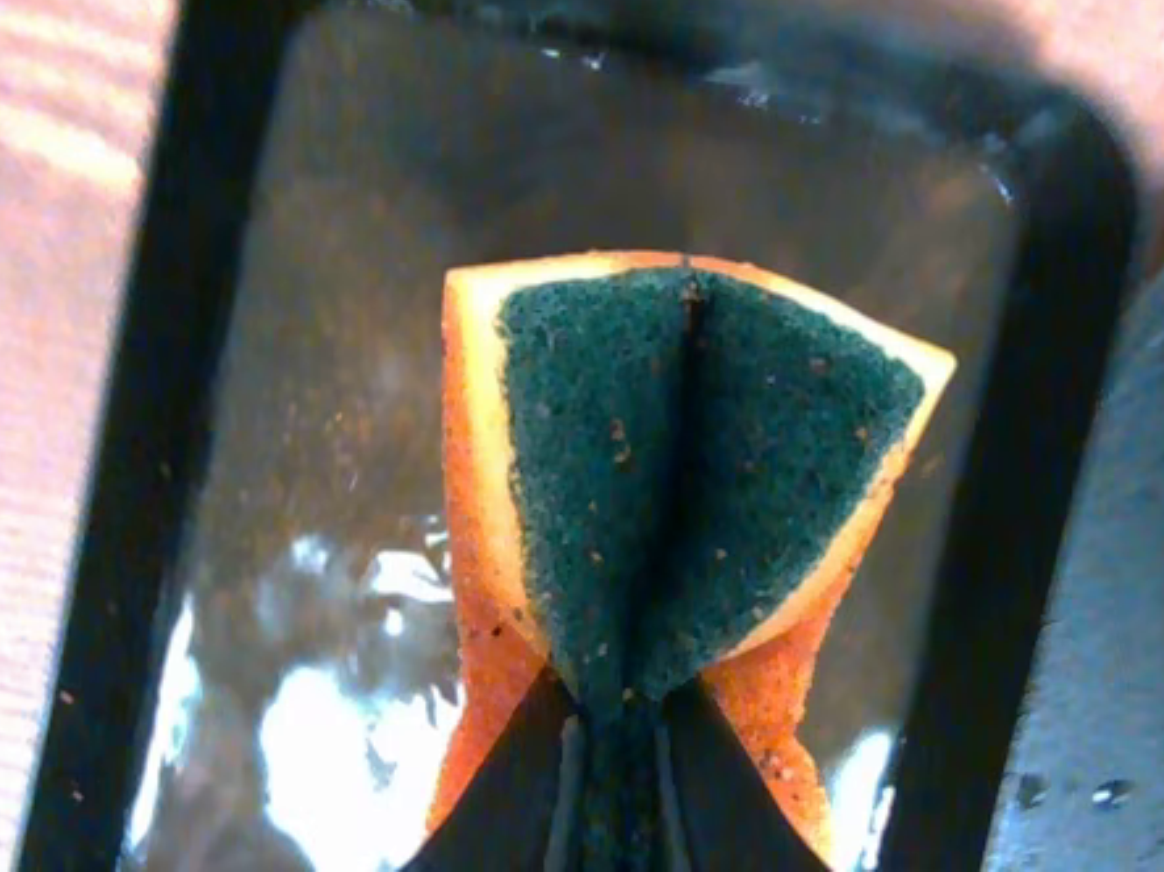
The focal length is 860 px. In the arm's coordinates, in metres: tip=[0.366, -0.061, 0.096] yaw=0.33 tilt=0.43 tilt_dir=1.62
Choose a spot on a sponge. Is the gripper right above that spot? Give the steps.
Sponge: pixel (673, 476)
Going straight down, the gripper lands at: (607, 702)
Gap right in the picture ≈ 0.005 m
Gap up in the picture ≈ 0.027 m
Picture right, in the arm's axes = (cos(yaw), sin(yaw)) = (cos(0.33), sin(0.33)) = (0.946, 0.324)
Picture up, in the arm's axes = (-sin(yaw), cos(yaw)) = (-0.324, 0.946)
Move = gap right × picture right + gap up × picture up = 0.005 × (0.946, 0.324) + 0.027 × (-0.324, 0.946) = (-0.004, 0.027) m
Goal = tip + move = (0.366, -0.061) + (-0.004, 0.027) = (0.362, -0.034) m
Distance to move = √((-0.004)² + 0.027²) = 0.027 m
Lined up (within 0.02 m)? 0.027 ≥ 0.02, so no
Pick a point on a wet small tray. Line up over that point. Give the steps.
Wet small tray: pixel (164, 453)
Going straight down, the gripper lands at: (607, 702)
Gap right in the picture ≈ -0.081 m
Gap up in the picture ≈ 0.019 m
Picture right, in the arm's axes = (cos(yaw), sin(yaw)) = (cos(0.33), sin(0.33)) = (0.946, 0.324)
Picture up, in the arm's axes = (-sin(yaw), cos(yaw)) = (-0.324, 0.946)
Move = gap right × picture right + gap up × picture up = -0.081 × (0.946, 0.324) + 0.019 × (-0.324, 0.946) = (-0.083, -0.008) m
Goal = tip + move = (0.366, -0.061) + (-0.083, -0.008) = (0.283, -0.069) m
Distance to move = √((-0.083)² + (-0.008)²) = 0.083 m
Lined up before the move (within 0.02 m)? 0.083 ≥ 0.02, so no
